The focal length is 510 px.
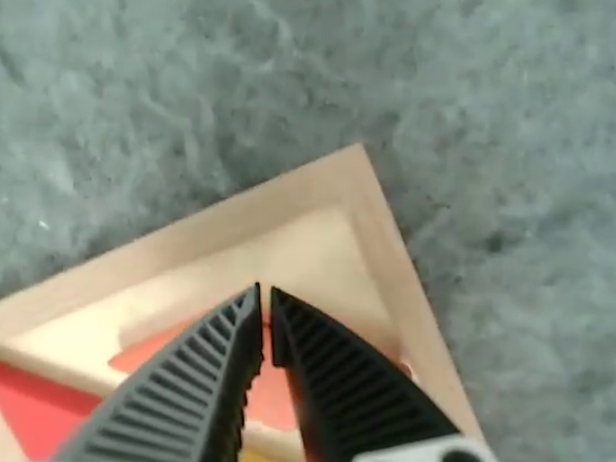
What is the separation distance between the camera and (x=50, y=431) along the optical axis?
0.134 m

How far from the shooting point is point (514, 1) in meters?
0.122

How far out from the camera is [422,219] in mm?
131

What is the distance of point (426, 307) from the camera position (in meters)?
0.125

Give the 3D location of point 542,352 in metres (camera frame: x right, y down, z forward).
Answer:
(0.062, 0.032, 0.135)

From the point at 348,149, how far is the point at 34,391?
0.103 metres

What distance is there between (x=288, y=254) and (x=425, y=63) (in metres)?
0.058

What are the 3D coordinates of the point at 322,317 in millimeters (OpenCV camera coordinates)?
(3, 19, 112)

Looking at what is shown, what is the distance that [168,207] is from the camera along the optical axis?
133 mm

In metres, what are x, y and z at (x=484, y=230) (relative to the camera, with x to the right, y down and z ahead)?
(0.046, 0.000, 0.131)

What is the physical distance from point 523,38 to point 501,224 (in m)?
0.045

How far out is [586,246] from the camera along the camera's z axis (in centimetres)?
13.0

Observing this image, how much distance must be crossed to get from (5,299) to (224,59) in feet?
0.285

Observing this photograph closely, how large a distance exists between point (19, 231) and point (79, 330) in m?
0.030

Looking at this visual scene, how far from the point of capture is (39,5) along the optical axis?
0.414ft

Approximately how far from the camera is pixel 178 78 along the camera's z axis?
127 mm

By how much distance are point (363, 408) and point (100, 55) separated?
103mm

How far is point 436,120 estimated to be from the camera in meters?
0.127
